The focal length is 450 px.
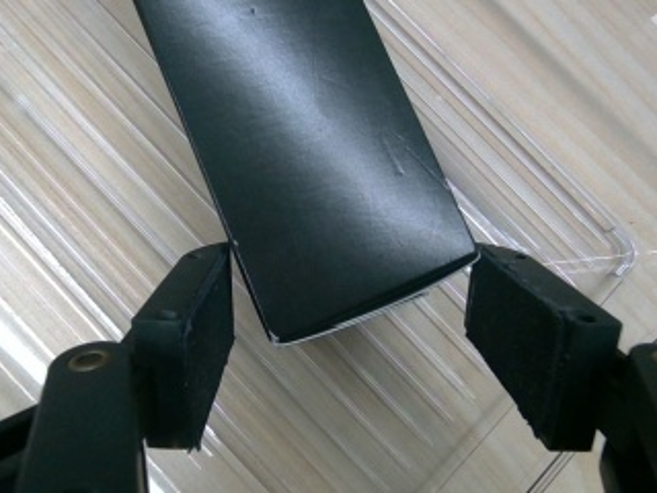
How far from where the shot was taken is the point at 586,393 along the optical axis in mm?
73

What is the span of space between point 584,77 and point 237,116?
0.460 feet

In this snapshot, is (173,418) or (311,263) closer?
(173,418)

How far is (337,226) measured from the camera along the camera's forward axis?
106mm

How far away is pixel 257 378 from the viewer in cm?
14.5

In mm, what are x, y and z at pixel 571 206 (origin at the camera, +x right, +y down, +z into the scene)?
(89, -15, 165)

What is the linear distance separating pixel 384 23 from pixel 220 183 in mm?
103

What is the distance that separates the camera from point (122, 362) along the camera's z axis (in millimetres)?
64

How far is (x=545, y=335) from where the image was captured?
76 mm

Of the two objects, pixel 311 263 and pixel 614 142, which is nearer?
pixel 311 263

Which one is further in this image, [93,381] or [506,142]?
[506,142]

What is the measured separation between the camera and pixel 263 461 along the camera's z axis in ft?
0.467

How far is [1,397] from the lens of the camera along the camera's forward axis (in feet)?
0.447

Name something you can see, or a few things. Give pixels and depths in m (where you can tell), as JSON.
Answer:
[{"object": "clear plastic tray", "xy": [1, 237]}, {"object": "black box", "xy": [308, 155], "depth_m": 0.108}]

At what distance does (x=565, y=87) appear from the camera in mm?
172

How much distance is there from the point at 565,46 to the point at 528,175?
0.055 meters

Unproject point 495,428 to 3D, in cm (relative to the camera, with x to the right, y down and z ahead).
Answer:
(5.6, 6.1, 15.2)

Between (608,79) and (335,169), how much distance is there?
0.133m
